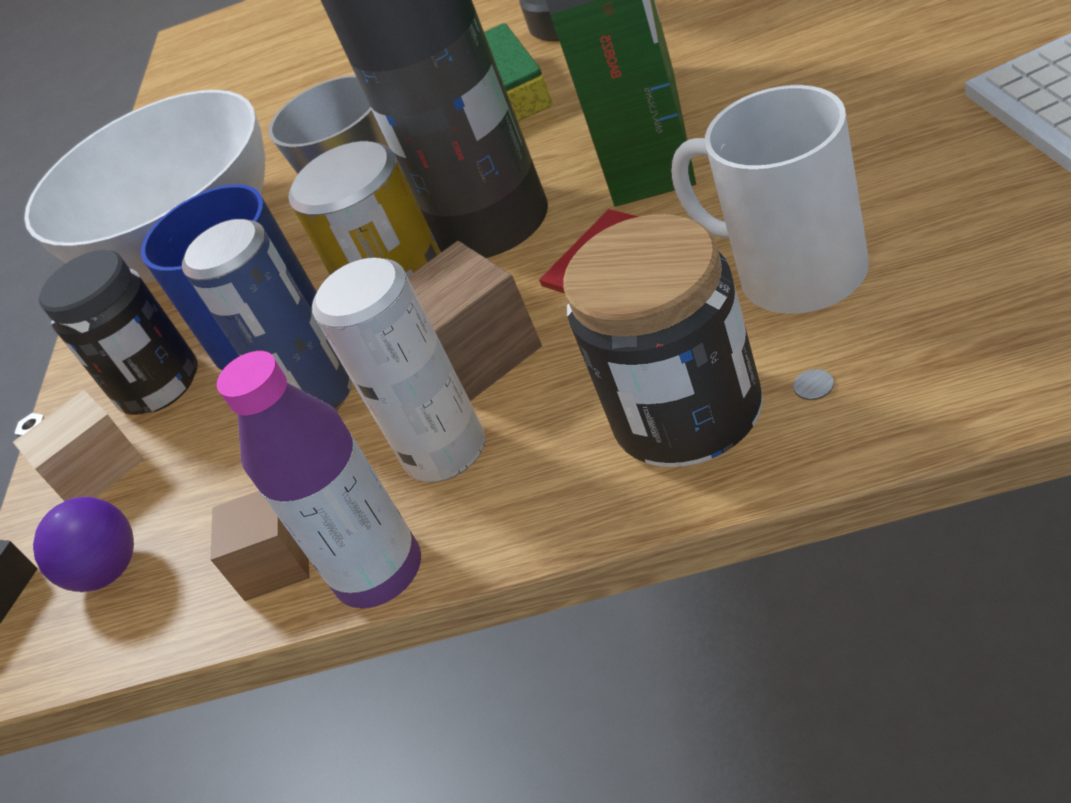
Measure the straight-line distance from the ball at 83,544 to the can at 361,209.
260 millimetres
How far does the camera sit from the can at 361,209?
745 millimetres
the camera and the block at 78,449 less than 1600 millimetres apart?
yes
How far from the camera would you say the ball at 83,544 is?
691 millimetres
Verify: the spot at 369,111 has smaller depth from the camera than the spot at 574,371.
no
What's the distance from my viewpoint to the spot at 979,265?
686 millimetres
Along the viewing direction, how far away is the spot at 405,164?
803 millimetres
